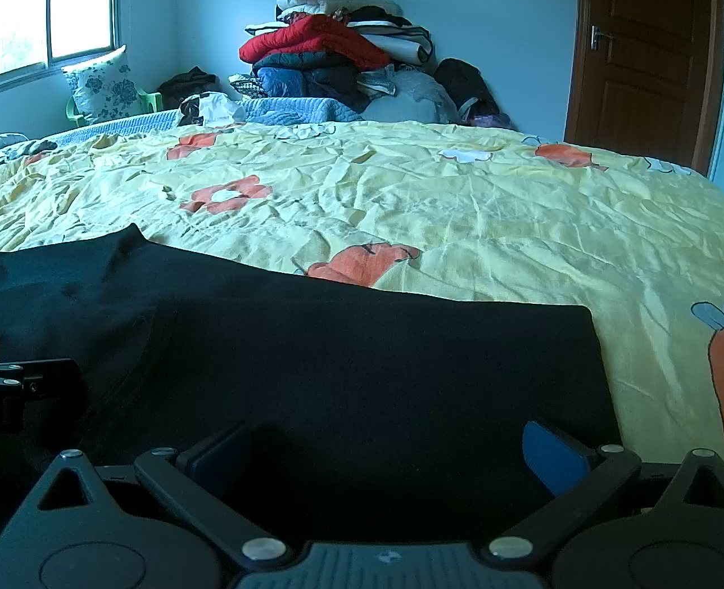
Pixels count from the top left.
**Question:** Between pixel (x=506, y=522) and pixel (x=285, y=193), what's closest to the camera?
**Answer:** pixel (x=506, y=522)

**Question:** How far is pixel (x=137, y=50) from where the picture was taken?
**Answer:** 207.1 cm

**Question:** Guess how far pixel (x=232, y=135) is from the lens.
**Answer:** 64.6 cm

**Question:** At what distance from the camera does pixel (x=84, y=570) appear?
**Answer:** 4.1 cm

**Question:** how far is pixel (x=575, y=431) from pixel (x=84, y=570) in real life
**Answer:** 14.6 cm

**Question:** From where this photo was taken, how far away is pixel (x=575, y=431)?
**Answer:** 12.8 cm

